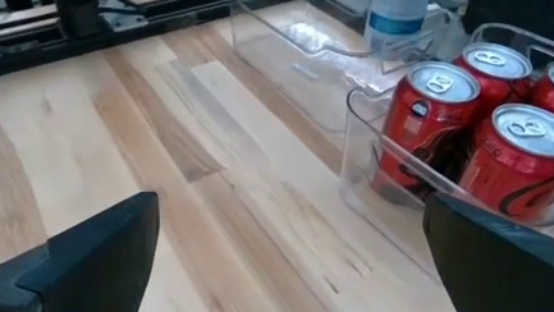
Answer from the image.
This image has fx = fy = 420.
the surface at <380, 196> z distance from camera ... 0.40 m
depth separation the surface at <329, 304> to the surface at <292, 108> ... 0.17 m
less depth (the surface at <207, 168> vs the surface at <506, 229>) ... The surface at <506, 229>
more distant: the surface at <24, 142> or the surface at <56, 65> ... The surface at <56, 65>
